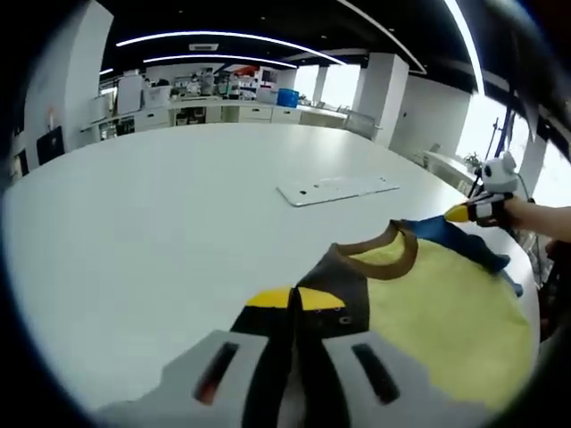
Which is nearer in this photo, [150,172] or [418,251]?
[418,251]

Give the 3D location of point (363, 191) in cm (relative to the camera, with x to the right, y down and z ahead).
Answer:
(12.9, -3.1, 32.5)

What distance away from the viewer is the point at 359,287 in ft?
0.475

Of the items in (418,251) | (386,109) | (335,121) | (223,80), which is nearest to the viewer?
(418,251)

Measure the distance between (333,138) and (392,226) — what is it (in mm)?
555

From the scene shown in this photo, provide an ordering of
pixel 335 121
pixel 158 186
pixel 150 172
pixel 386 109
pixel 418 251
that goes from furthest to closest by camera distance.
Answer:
pixel 386 109
pixel 335 121
pixel 150 172
pixel 158 186
pixel 418 251

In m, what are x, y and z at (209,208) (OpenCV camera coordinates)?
(-0.102, 0.000, 0.214)

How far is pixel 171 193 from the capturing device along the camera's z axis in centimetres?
22.5

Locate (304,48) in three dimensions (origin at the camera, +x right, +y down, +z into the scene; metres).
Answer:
(0.348, -4.709, 4.040)

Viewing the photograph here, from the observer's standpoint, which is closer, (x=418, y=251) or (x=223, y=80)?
(x=418, y=251)

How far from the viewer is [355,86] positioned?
4489mm

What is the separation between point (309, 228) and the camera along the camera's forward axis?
0.215 meters

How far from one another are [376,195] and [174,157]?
41.4 centimetres

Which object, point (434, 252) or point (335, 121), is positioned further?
point (335, 121)

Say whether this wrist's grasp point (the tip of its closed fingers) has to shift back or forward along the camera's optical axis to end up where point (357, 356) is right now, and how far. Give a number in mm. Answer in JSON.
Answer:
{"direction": "back", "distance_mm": 73}

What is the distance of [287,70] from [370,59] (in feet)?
13.002

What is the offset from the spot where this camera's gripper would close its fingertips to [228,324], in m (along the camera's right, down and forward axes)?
(-0.043, 0.031, -0.015)

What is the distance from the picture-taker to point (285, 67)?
19.415ft

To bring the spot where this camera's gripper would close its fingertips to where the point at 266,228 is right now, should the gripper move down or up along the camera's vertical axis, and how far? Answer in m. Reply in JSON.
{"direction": "up", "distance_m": 0.028}

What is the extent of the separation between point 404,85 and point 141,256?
17.236 feet

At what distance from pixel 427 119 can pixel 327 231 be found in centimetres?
529.8

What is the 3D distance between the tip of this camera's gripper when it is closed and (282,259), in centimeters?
4.7

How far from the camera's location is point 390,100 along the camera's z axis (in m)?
3.353

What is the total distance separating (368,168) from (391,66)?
4410 mm

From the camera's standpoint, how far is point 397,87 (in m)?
3.238

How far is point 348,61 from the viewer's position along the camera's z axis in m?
4.418

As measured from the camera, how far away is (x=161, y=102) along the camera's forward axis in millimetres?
1328
